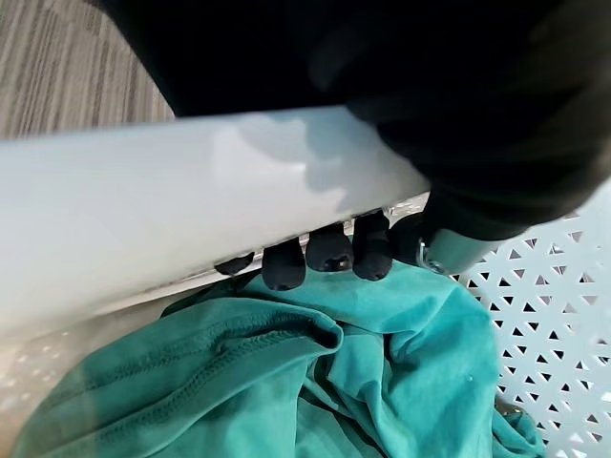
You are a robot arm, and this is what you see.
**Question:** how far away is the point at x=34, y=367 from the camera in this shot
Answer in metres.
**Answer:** 0.123

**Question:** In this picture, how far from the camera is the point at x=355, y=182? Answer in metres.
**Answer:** 0.078

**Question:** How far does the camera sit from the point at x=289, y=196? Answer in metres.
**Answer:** 0.071

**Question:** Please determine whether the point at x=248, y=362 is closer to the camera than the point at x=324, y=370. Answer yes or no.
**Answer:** Yes.

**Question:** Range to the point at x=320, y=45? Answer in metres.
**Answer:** 0.055

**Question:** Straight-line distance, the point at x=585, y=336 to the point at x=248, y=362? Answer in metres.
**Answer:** 0.207

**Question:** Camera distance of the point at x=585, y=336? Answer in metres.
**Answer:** 0.187

